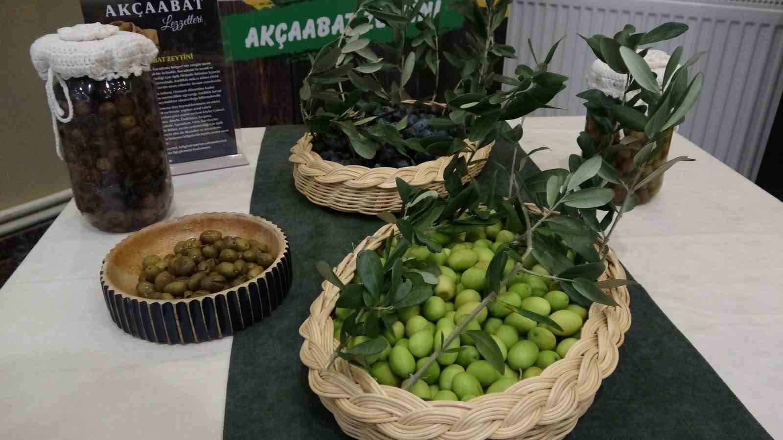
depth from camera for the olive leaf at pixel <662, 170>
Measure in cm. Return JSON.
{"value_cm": 87.3}
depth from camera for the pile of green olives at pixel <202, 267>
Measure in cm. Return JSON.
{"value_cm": 96.7}
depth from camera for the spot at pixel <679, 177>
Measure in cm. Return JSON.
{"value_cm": 130.6}
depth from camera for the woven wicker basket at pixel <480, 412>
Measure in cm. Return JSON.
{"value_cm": 73.2}
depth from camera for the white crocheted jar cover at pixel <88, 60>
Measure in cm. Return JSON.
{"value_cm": 100.9}
